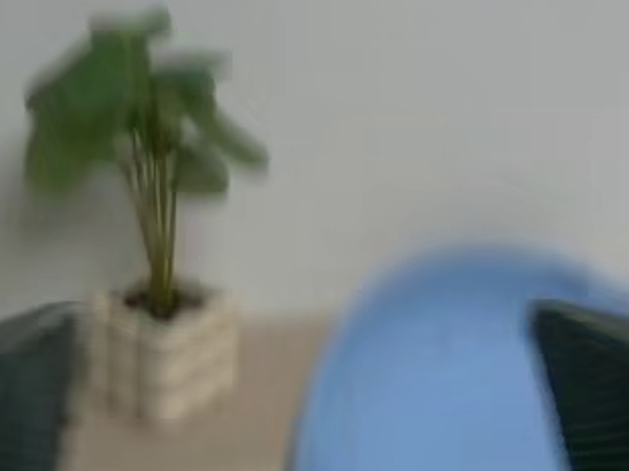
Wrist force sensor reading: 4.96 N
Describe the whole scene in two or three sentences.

A leafy green plant in a pale, square pot stands on a brownish surface in front of a plain light grey wall. A large, smooth blue object with a rounded edge is to its right. The image is blurry, and dark gripper fingers show at the left and right edges.

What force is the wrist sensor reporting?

4.96 N

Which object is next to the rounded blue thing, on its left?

A potted plant is to the left of the blue object.

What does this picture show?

It is a blurry view of a green potted plant beside a rounded blue object, seen between dark gripper fingers.

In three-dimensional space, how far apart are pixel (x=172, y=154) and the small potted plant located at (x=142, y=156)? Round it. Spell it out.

two centimetres

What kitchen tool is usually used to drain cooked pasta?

A colander

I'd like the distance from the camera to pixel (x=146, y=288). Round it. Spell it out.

fifty-nine centimetres

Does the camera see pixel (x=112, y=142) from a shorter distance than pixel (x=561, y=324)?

no

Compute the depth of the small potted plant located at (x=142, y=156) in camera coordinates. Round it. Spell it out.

fifty-five centimetres

